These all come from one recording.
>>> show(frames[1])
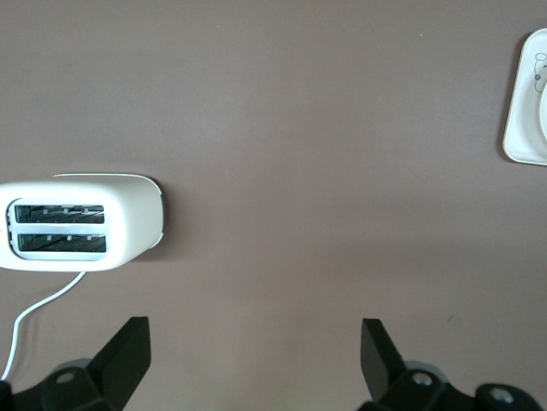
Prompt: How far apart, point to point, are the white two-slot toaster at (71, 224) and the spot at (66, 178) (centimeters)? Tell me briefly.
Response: Roughly 10.7 cm in a straight line.

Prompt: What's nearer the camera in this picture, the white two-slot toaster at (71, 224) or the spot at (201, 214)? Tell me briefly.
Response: the white two-slot toaster at (71, 224)

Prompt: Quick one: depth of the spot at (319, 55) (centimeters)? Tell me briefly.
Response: Close to 61.1 cm.

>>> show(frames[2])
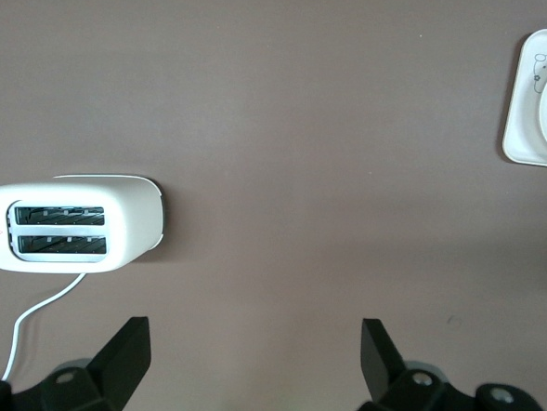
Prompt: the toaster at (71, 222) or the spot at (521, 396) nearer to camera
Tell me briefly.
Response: The spot at (521, 396) sits closer.

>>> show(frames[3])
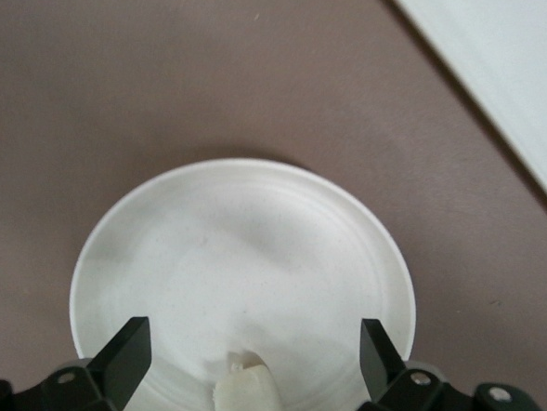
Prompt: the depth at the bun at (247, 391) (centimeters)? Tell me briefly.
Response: I'd estimate 21.9 cm.

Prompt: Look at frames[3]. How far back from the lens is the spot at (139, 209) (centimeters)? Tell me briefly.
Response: That's 20.4 cm.

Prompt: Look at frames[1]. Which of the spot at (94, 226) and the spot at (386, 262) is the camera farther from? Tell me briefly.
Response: The spot at (386, 262) sits farther back.

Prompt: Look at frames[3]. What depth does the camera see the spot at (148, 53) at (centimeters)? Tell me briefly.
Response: The depth is 19.1 cm.

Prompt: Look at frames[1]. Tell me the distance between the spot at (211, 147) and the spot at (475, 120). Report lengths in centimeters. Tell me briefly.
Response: They're about 46.5 cm apart.

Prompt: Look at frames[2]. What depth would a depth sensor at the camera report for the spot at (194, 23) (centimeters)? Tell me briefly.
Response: Its depth is about 61.1 cm.

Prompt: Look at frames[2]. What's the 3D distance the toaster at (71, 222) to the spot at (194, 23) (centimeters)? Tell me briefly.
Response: I'd say 38.3 cm.

